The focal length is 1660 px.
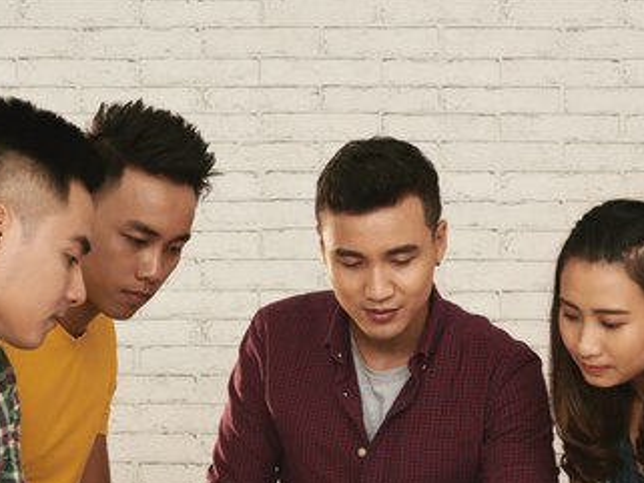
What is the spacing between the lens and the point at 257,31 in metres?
3.95

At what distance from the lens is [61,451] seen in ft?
8.52

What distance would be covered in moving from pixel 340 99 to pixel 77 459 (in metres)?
1.54

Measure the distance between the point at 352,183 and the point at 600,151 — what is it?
1.50 metres

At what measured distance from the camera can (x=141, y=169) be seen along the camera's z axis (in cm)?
252

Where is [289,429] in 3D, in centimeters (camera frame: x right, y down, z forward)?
(-5, 31, 269)

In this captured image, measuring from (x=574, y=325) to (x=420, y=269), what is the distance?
31 centimetres

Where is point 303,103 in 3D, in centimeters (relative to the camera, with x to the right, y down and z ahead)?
(-4, -33, 394)

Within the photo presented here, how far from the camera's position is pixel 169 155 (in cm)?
251

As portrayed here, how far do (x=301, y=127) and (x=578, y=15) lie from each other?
0.71 metres

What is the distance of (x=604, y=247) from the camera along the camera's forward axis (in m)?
2.33

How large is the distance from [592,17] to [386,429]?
1.63 m

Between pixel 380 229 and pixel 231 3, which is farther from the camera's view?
pixel 231 3

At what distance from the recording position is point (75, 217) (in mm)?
2067

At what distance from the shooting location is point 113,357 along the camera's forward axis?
2.78 m

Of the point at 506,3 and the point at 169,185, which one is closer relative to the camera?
the point at 169,185

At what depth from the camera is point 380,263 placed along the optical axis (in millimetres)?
2526

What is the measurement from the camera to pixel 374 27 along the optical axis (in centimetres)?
395

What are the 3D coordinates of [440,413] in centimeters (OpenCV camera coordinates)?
(19, 27, 261)

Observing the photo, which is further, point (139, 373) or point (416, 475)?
point (139, 373)

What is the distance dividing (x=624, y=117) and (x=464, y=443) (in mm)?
1521
